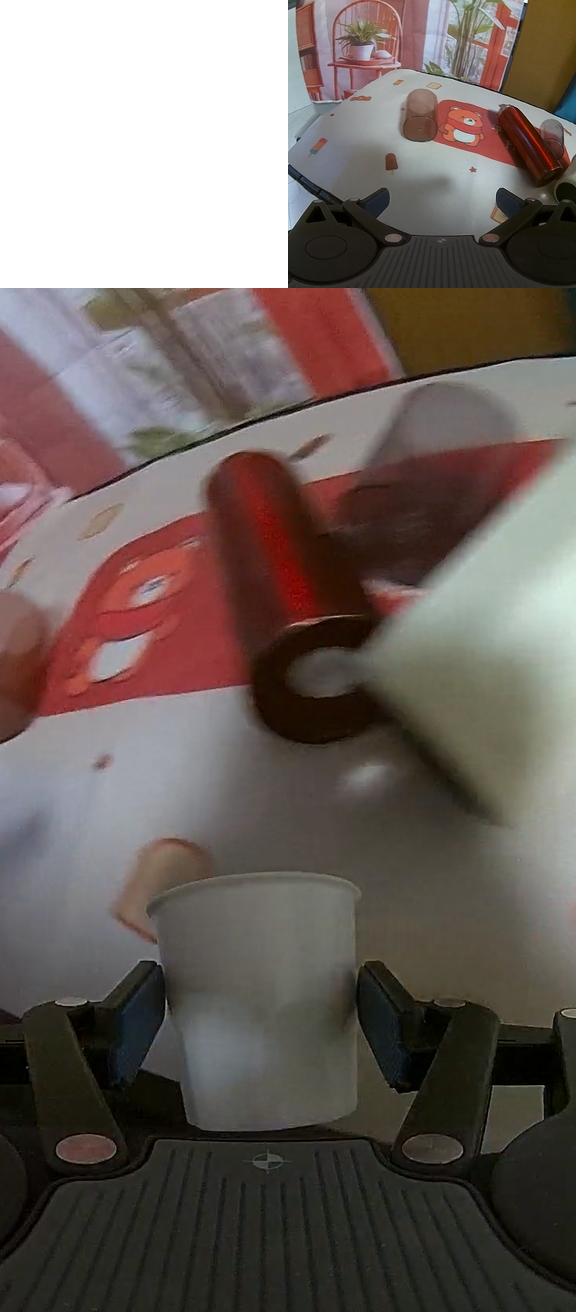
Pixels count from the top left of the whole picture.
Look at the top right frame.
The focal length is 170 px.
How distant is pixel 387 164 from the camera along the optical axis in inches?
10.65

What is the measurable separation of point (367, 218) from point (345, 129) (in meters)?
0.301

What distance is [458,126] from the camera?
365 mm

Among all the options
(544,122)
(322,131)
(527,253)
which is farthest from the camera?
(544,122)

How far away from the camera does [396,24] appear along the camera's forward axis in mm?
592

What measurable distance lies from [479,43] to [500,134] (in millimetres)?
484

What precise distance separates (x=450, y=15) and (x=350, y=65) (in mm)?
574

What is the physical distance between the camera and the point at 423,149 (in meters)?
0.302

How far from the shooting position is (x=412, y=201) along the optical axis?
0.749 feet

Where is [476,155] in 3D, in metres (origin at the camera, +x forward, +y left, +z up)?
(0.304, -0.084, -0.022)

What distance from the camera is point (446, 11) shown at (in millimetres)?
526

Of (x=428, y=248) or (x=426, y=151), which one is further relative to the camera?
(x=426, y=151)

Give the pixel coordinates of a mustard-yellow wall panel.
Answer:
[542,51]

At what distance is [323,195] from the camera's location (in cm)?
21.4

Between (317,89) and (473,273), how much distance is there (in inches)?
47.47

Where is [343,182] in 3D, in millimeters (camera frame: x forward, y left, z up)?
(235, 143, -60)

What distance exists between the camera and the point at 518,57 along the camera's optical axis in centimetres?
57.3

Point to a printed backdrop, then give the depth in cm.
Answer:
[405, 37], 63.6 cm

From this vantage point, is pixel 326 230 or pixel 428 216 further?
pixel 428 216
